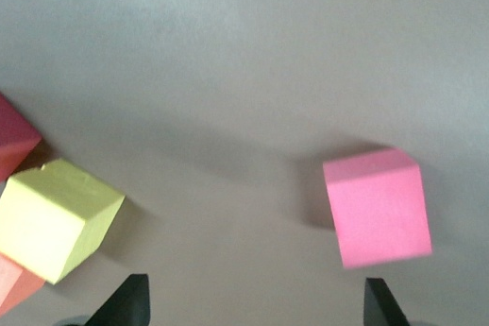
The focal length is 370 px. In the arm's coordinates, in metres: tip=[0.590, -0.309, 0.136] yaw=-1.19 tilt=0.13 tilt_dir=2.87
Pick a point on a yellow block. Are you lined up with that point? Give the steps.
Yellow block: at (56, 211)
Spot straight below the gripper: (281, 200)
Error right in the picture ≈ -0.156 m
Error up in the picture ≈ 0.009 m, after correcting for the viewing angle (in raw pixels, the point is below the landing spot)
Picture right, in the arm's axes = (cos(yaw), sin(yaw)) = (cos(-1.19), sin(-1.19)) = (0.372, -0.928)
Picture up, in the arm's axes = (-sin(yaw), cos(yaw)) = (0.928, 0.372)
Move = error right × picture right + error up × picture up = -0.156 × (0.372, -0.928) + 0.009 × (0.928, 0.372) = (-0.050, 0.148) m
New position = tip + move = (0.590, -0.309) + (-0.050, 0.148) = (0.540, -0.161) m
Distance to move = √((-0.050)² + 0.148²) = 0.156 m
Lined up (within 0.02 m)? 0.156 ≥ 0.02, so no
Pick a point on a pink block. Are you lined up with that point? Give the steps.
Pink block: at (375, 187)
Spot straight below the gripper: (281, 200)
Error right in the picture ≈ 0.065 m
Error up in the picture ≈ 0.028 m
Picture right, in the arm's axes = (cos(yaw), sin(yaw)) = (cos(-1.19), sin(-1.19)) = (0.372, -0.928)
Picture up, in the arm's axes = (-sin(yaw), cos(yaw)) = (0.928, 0.372)
Move = error right × picture right + error up × picture up = 0.065 × (0.372, -0.928) + 0.028 × (0.928, 0.372) = (0.050, -0.050) m
New position = tip + move = (0.590, -0.309) + (0.050, -0.050) = (0.640, -0.359) m
Distance to move = √(0.050² + (-0.050)²) = 0.071 m
Lined up (within 0.02 m)? 0.071 ≥ 0.02, so no
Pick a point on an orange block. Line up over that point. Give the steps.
Orange block: at (4, 283)
Spot straight below the gripper: (281, 200)
Error right in the picture ≈ -0.207 m
Error up in the picture ≈ -0.050 m
Picture right, in the arm's axes = (cos(yaw), sin(yaw)) = (cos(-1.19), sin(-1.19)) = (0.372, -0.928)
Picture up, in the arm's axes = (-sin(yaw), cos(yaw)) = (0.928, 0.372)
Move = error right × picture right + error up × picture up = -0.207 × (0.372, -0.928) + (-0.050) × (0.928, 0.372) = (-0.123, 0.173) m
New position = tip + move = (0.590, -0.309) + (-0.123, 0.173) = (0.467, -0.136) m
Distance to move = √((-0.123)² + 0.173²) = 0.212 m
Lined up to begin with (within 0.02 m)? 0.212 ≥ 0.02, so no
